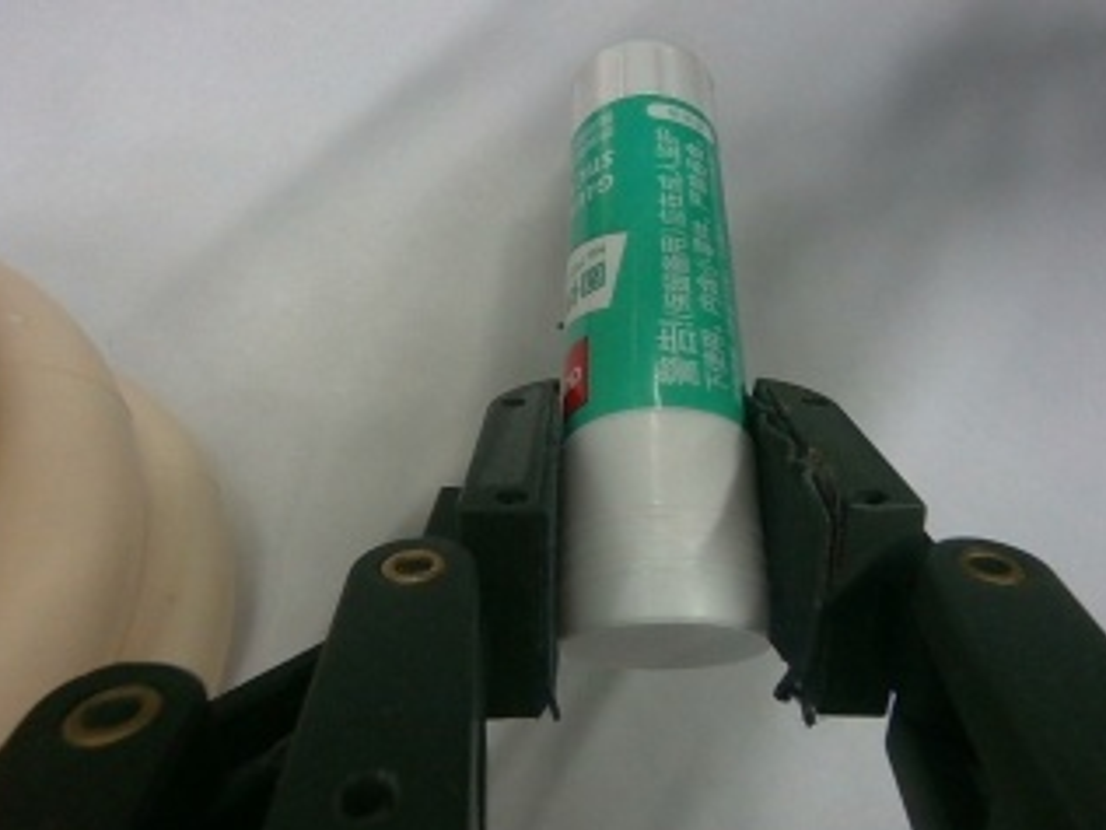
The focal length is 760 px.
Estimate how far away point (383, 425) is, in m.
0.158
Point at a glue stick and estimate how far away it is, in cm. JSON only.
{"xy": [663, 558], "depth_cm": 7.4}
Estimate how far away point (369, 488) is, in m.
0.152
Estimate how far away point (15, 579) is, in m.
0.081
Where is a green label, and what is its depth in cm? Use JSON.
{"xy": [649, 278], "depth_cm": 8.9}
